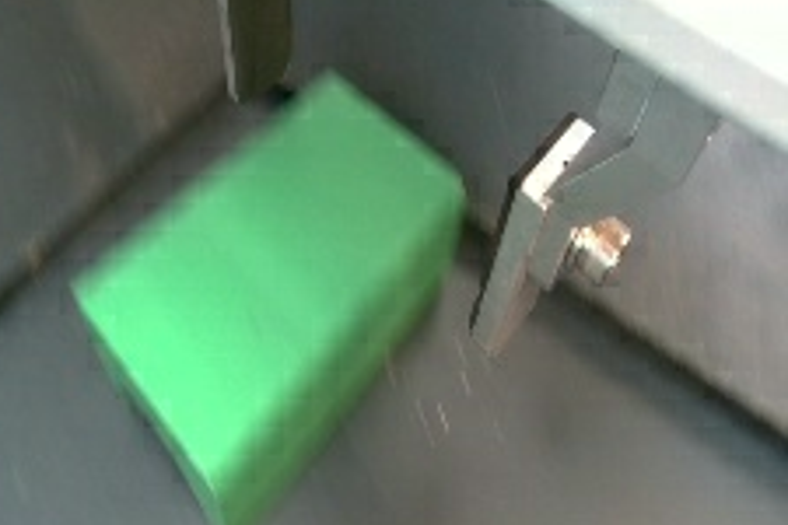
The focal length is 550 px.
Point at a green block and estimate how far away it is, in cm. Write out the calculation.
Location: (253, 309)
Edges: (152, 420), (424, 148)
Size in the image = √((424 − 152)² + (420 − 148)²) = 385 px
Real size ≈ 10.1 cm
Depth = focal length × real size / size in the image = 550 × 10.1 / 385 = 14.4 cm
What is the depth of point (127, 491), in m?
0.15
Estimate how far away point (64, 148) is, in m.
0.19
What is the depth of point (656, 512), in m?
0.16
